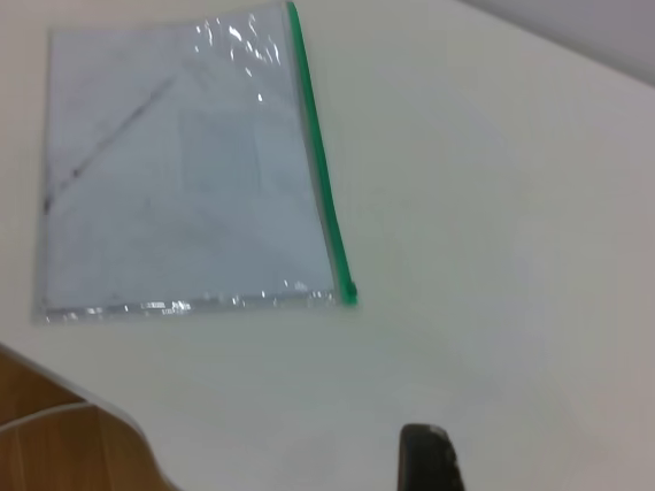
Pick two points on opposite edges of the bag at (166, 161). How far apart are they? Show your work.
Real size ≈ 23.5 cm
Endpoints: (42, 168), (323, 153)
Size in the image = √((323 - 42)² + (168 - 153)²) = 281 px
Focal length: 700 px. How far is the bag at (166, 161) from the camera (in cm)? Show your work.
Depth = focal length × real size / size in the image = 700 × 23.5 / 281 = 58.5 cm
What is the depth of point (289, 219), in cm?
57.5
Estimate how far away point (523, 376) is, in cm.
52.7
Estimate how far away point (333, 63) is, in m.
0.68
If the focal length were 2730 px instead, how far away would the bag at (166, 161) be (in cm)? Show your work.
Depth = focal length × real size / size in the image = 2730 × 23.5 / 281 = 228.3 cm
